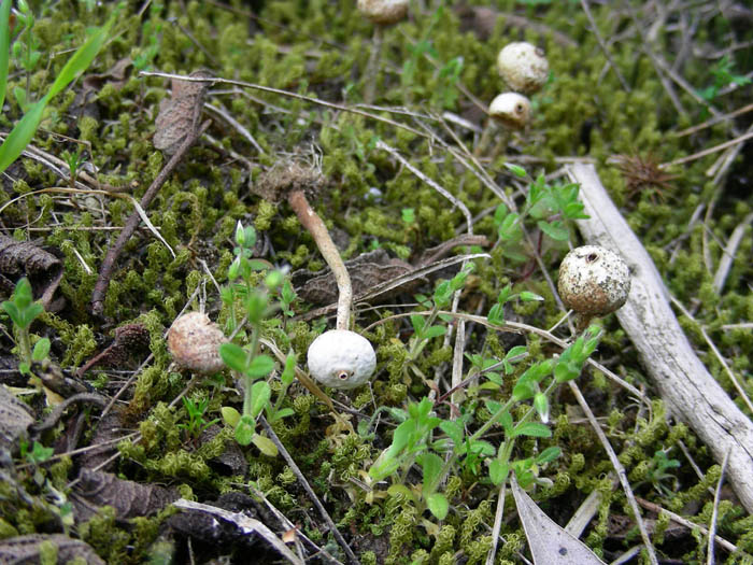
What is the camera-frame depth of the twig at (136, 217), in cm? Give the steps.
Edge pixels: (203, 122), (92, 312)
Real size across the view ≈ 4.5 cm
Apparent size = √((203 - 92)² + (312 - 122)²) = 220 px
Focal length ≈ 1260 px
Depth = focal length × real size / apparent size = 1260 × 4.5 / 220 = 25.8 cm
